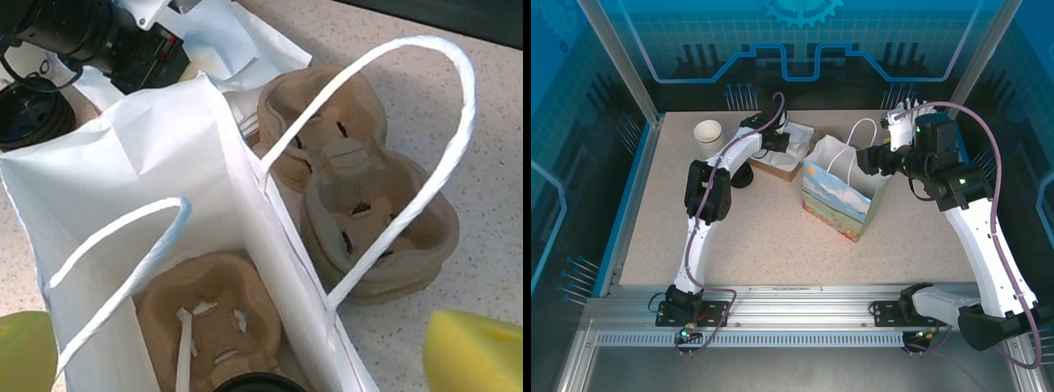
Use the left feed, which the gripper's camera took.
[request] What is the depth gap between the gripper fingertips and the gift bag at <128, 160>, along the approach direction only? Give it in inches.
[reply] 6.6
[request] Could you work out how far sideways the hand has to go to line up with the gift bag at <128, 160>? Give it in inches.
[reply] left by 2.2
